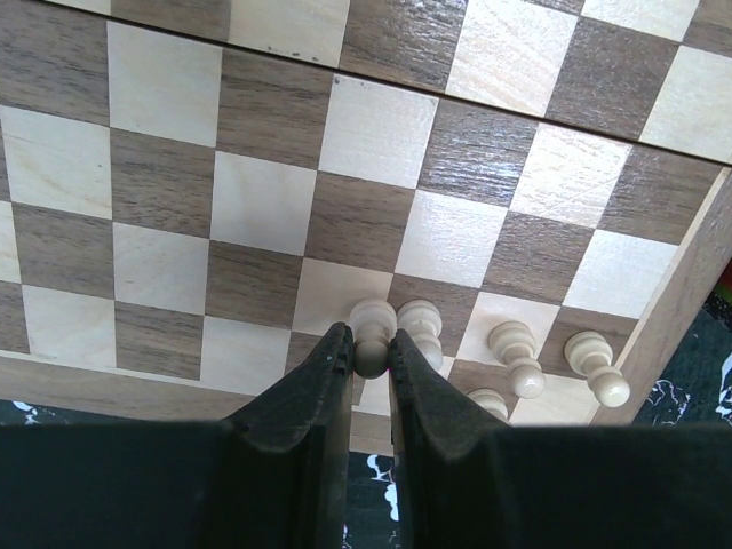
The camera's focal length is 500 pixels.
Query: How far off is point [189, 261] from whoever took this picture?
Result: 16.4 cm.
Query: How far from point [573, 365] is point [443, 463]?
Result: 15.2 cm.
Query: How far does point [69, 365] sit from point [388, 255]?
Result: 12.5 cm.
